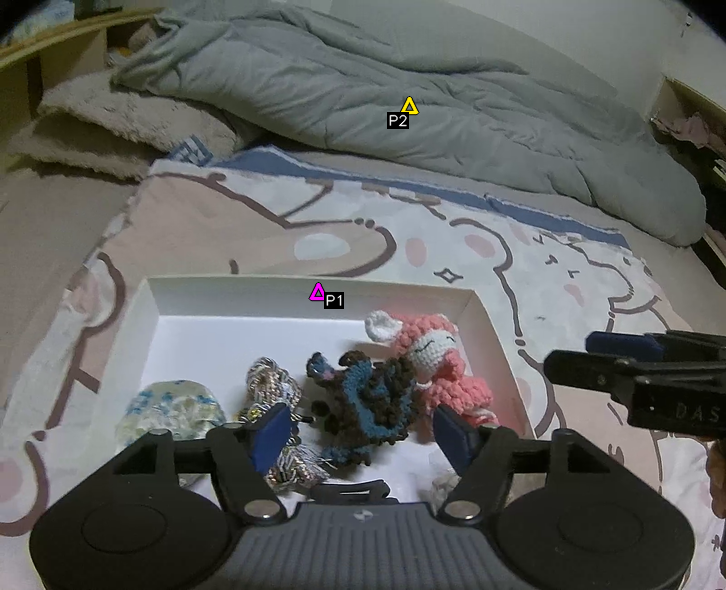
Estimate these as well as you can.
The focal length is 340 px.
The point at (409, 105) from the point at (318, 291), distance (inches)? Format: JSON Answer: {"answer_in": 20.3}
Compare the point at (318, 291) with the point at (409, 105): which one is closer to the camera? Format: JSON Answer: {"answer": "point at (318, 291)"}
